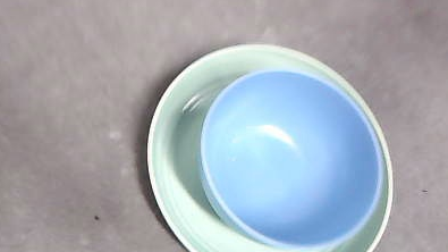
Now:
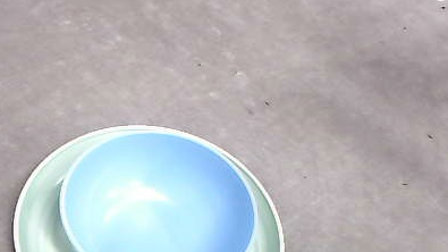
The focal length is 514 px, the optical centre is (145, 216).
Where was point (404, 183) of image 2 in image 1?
[424, 190]
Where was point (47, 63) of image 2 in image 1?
[39, 14]
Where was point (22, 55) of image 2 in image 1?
[8, 1]
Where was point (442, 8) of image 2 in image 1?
out of view
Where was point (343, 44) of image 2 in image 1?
out of view
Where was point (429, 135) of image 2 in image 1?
out of view
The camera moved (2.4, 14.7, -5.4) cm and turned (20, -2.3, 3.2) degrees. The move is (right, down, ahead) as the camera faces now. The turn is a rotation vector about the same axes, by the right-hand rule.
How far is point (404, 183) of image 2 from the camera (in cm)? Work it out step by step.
In image 1: (424, 190)
Lens distortion: small
With the camera's turn undone = (424, 190) rotated by (-20, 2.3, -3.2) degrees = (467, 358)
Parallax in y = 358 - 183 = 175 px
Pixels from centre = 358 - 216 = 142 px
Depth = (focal length * move down - pixels from centre * move ahead) / parallax = (514 * 14.7 - 142 * (-5.4)) / 175 = (7555.8 - (-766.8)) / 175 = 8322.6 / 175 = 47.6 cm
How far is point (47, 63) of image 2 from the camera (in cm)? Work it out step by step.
In image 1: (39, 14)
Lens distortion: small
With the camera's turn undone = (39, 14) rotated by (-20, 2.3, -3.2) degrees = (61, 209)
Parallax in y = 209 - 63 = 146 px
Pixels from centre = 209 - 216 = -7 px
Depth = (focal length * move down - pixels from centre * move ahead) / parallax = (514 * 14.7 - (-7) * (-5.4)) / 146 = (7555.8 - 37.8) / 146 = 7518 / 146 = 51.5 cm
